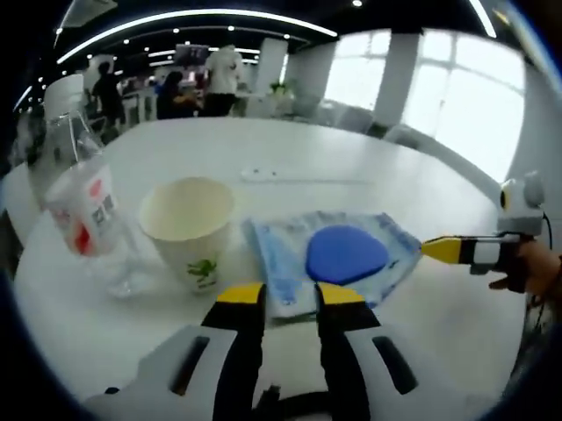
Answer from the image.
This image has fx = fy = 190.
camera-to-surface at 342,303 distance	3.2 inches
distance from camera to the light blue packet	6.6 inches
closest between the white table near 290,149 and the surface at 325,197	The surface at 325,197
paper cup pixel	189,219
